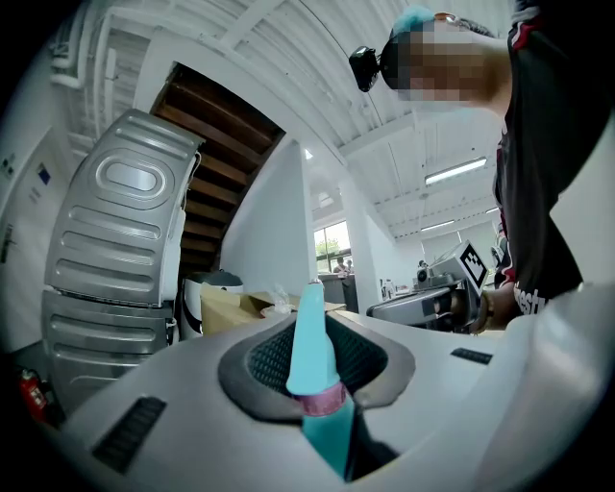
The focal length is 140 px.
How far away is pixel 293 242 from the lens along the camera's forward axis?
112.8cm

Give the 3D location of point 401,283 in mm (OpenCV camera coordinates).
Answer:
(3930, 1727, 5454)

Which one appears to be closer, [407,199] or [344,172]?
[344,172]

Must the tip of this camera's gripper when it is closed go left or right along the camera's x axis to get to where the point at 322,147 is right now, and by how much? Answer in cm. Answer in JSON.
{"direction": "right", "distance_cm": 14.3}

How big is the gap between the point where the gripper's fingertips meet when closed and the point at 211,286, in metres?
0.839

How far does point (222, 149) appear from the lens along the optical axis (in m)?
1.169

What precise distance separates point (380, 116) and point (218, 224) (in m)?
2.420

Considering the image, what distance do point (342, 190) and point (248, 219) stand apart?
1.320m

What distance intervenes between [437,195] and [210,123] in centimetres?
449.6

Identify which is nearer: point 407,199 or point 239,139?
point 239,139

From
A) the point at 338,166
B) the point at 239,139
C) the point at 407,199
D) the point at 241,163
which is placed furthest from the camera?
the point at 407,199

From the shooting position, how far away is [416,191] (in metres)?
2.602

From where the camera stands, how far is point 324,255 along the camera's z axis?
4.764 metres

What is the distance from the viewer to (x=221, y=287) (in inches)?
42.25

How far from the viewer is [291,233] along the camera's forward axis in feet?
3.801

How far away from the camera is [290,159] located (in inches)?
54.59

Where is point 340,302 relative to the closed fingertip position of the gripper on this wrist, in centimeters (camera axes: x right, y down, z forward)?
(33.4, 57.8, 136.3)

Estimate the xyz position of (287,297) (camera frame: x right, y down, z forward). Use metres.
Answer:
(-0.099, 0.256, 0.659)

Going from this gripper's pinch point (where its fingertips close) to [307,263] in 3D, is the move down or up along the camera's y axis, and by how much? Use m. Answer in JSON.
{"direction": "down", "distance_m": 0.089}

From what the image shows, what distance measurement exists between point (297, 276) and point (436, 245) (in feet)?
21.491

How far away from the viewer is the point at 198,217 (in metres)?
1.571

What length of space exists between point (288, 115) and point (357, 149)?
93.7 centimetres

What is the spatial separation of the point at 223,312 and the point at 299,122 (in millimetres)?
1565

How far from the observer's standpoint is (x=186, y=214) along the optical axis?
4.739 ft

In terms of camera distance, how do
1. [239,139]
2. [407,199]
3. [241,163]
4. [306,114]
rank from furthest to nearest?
[407,199] → [241,163] → [239,139] → [306,114]

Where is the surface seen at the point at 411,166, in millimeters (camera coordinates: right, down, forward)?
(1740, -1300, 1984)

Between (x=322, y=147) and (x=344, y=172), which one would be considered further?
(x=344, y=172)
